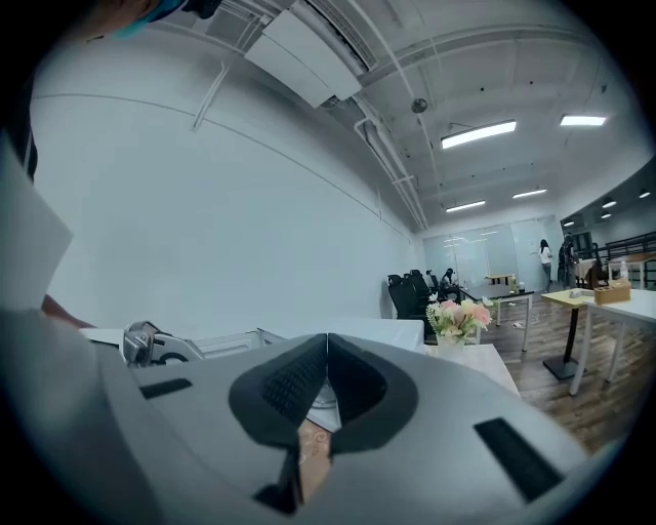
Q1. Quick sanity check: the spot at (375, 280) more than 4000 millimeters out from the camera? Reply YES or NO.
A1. NO

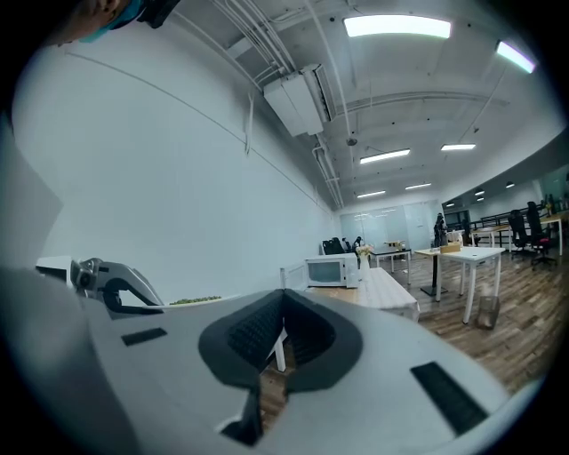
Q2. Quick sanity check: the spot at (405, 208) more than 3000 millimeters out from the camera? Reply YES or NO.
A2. YES

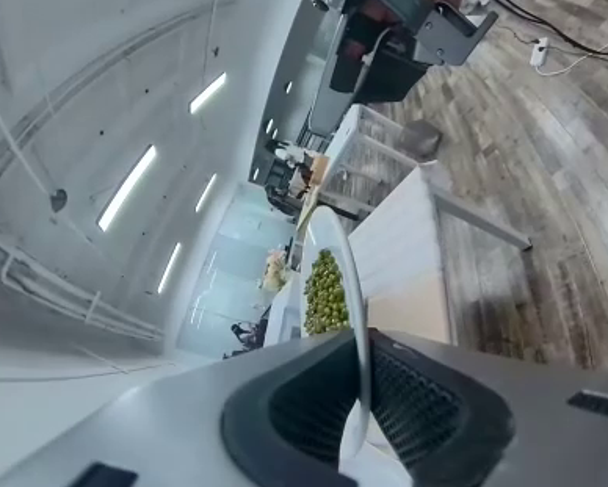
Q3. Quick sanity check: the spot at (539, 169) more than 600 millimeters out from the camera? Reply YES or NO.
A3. YES

